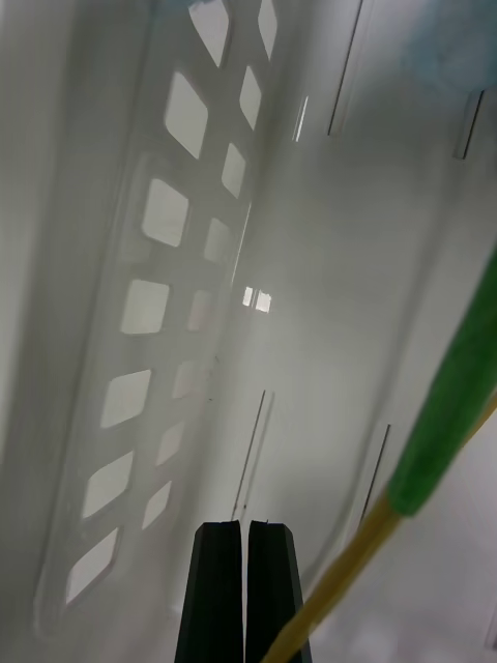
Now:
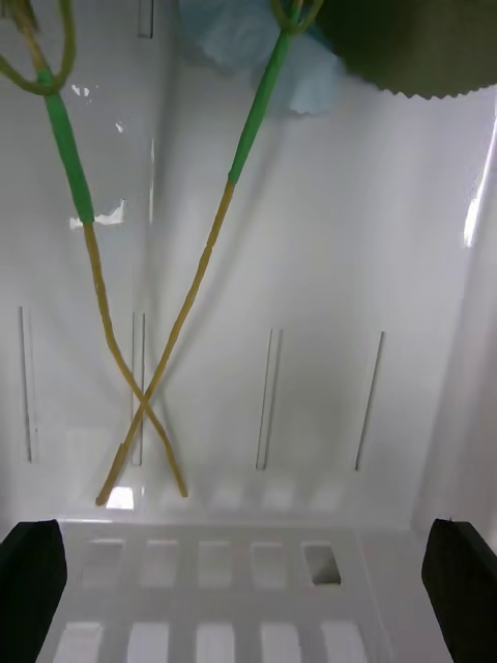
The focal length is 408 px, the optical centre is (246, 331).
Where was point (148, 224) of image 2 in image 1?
[418, 333]
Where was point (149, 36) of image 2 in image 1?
[462, 157]
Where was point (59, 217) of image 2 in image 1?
[329, 312]
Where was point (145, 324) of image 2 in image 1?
[388, 437]
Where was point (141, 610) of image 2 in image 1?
out of view
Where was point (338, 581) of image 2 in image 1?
out of view
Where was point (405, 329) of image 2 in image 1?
out of view
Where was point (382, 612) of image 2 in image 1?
out of view
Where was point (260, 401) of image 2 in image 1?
out of view
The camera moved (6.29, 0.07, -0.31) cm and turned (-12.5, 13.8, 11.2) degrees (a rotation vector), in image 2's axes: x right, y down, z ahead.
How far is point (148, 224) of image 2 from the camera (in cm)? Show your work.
Match in image 1: (418, 333)
Lens distortion: small
Corrected for the turn = (418, 333) rotated by (12.5, -13.8, -11.2) degrees = (303, 222)
Parallax in x = 303 - 148 = 155 px
Pixels from centre = 303 - 246 = 57 px
Depth = (focal length · move right - pixels from centre · move ahead) / parallax = (408 · 6.29 - 57 · (-0.31)) / 155 = (2566.32 - (-17.67)) / 155 = 2583.99 / 155 = 16.7 cm
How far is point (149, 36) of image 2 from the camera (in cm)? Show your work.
Match in image 1: (462, 157)
Lens distortion: too large to triangulate
Depth ≈ 14.5 cm
